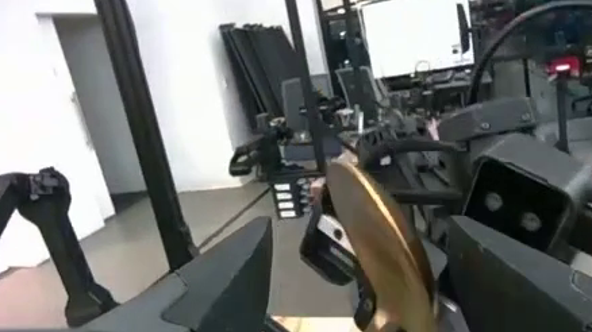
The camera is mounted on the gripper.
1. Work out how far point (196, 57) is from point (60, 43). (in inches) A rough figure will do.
About 51 inches, straight-line.
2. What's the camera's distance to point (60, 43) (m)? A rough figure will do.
Close to 4.42 metres.
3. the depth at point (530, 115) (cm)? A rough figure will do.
Looks like 26 centimetres.
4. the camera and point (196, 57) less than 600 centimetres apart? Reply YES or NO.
YES
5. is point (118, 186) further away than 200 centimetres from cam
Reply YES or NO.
YES
